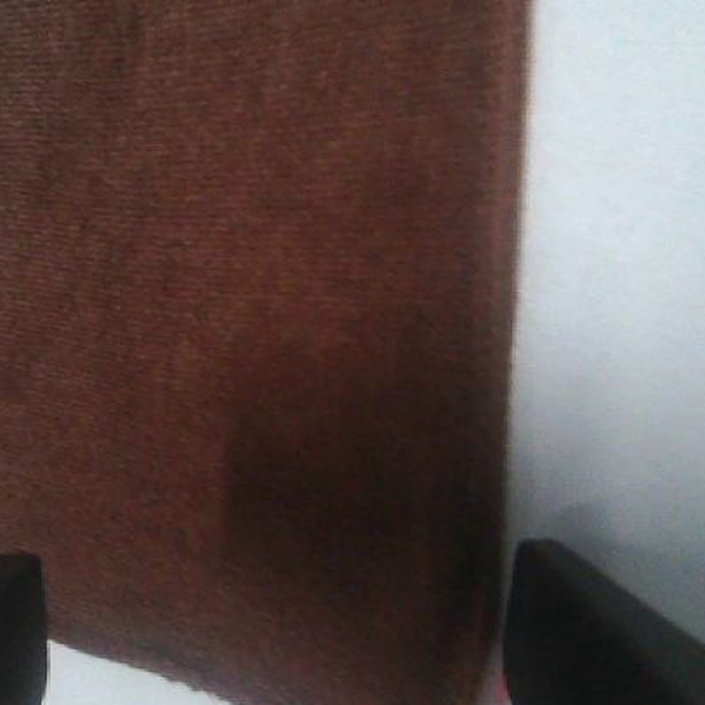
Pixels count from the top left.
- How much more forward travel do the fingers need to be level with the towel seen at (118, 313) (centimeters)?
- approx. 3.5 centimeters
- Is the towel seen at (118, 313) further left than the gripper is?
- yes
